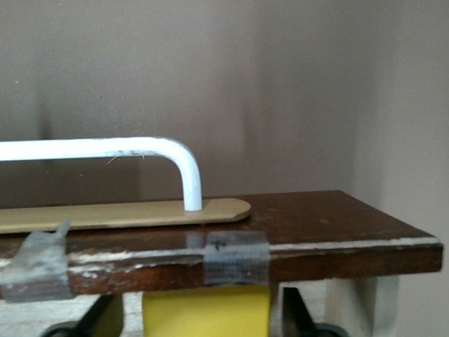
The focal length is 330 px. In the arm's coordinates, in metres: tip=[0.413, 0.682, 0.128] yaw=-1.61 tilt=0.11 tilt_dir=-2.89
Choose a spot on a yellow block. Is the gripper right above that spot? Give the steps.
Yellow block: pixel (205, 334)
Where the gripper would land: (205, 300)
Offset right in the image ~ 0.001 m
Offset up in the image ~ 0.005 m (as if seen from straight overhead; perspective puts the point's pixel below the landing spot)
Image right, in the arm's axes = (cos(yaw), sin(yaw)) = (cos(-1.61), sin(-1.61)) = (-0.039, -0.999)
Image up, in the arm's axes = (-sin(yaw), cos(yaw)) = (0.999, -0.039)
Move = offset right * image right + offset up * image up = 0.001 * (-0.039, -0.999) + 0.005 * (0.999, -0.039) = (0.005, -0.001) m
New position = tip + move = (0.413, 0.682) + (0.005, -0.001) = (0.418, 0.681) m
Distance to move = sqrt(0.005**2 + (-0.001)**2) = 0.005 m
Lined up (within 0.02 m)? 0.005 < 0.02, so yes
